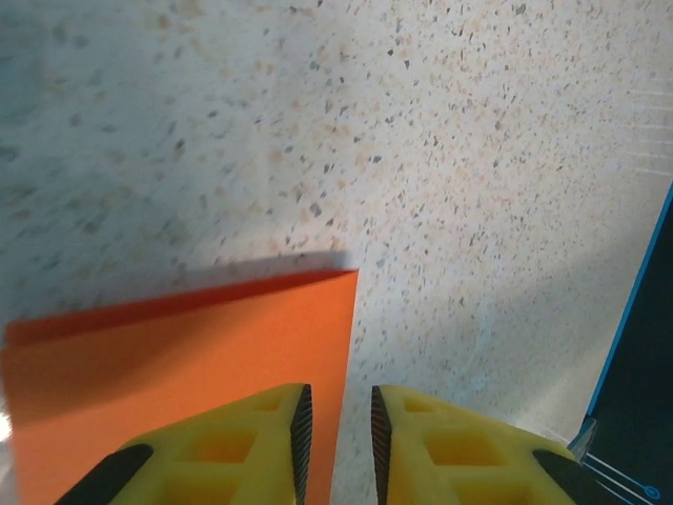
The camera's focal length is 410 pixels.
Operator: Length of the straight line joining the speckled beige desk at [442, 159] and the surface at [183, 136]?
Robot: approx. 10.0 centimetres
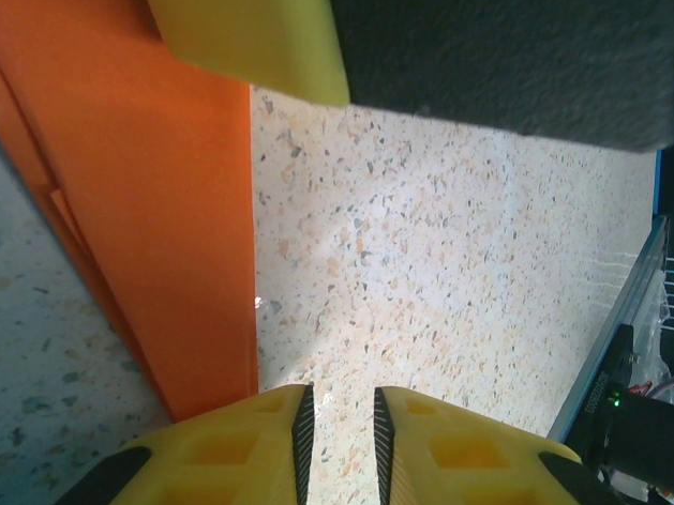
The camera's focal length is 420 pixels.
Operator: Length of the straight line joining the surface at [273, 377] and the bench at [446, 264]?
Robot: approx. 7.9 centimetres
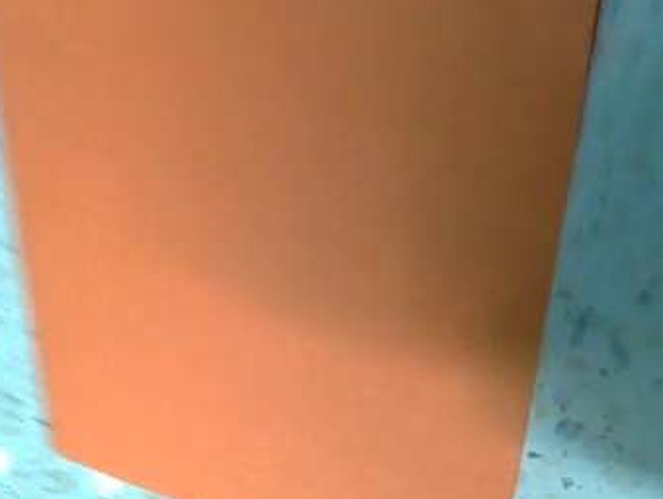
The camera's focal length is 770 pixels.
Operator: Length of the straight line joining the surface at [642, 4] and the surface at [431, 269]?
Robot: approx. 4.0 centimetres
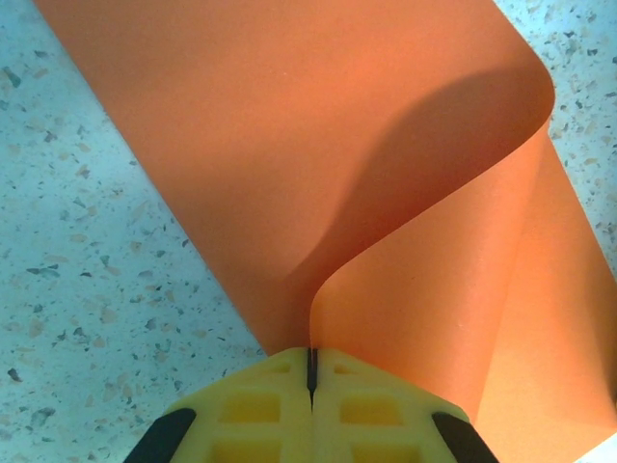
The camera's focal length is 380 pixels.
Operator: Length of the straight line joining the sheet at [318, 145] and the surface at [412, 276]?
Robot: approx. 4.0 centimetres
